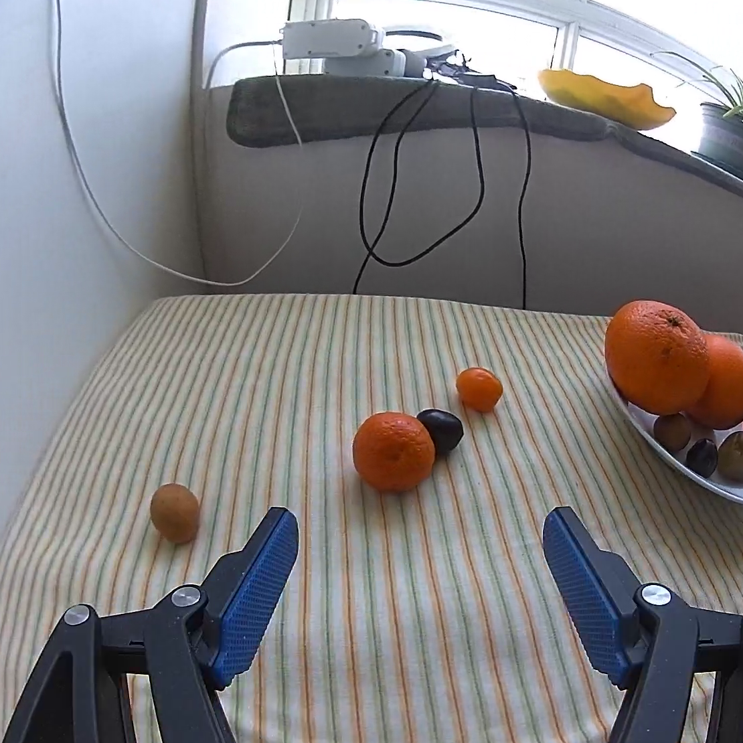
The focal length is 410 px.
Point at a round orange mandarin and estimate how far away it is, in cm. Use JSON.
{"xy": [394, 450], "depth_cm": 18.8}
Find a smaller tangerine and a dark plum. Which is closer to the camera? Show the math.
Smaller tangerine: pixel (478, 389), depth: about 24.3 cm
Dark plum: pixel (441, 430), depth: about 21.6 cm
Depths: 21.6 < 24.3
Closer to the camera: dark plum
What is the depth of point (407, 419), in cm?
19.7
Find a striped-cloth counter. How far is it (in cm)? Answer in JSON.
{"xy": [363, 630], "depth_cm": 14.7}
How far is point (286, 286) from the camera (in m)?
0.461
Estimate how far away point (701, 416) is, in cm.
24.2
